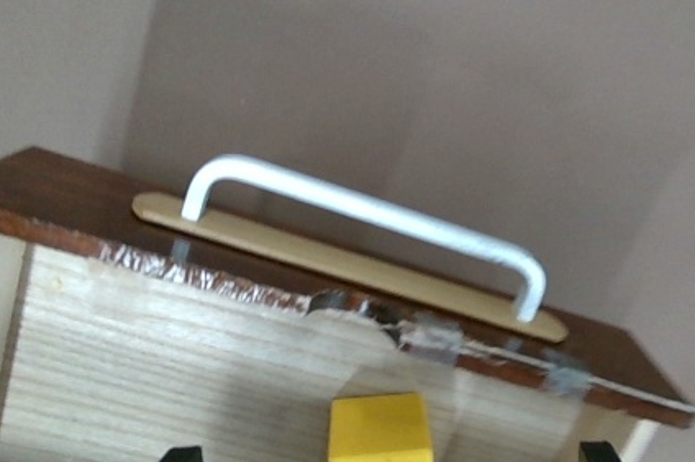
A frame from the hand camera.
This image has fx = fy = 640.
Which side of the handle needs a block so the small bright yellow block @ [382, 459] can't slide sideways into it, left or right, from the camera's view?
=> right
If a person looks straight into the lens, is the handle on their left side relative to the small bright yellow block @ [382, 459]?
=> no
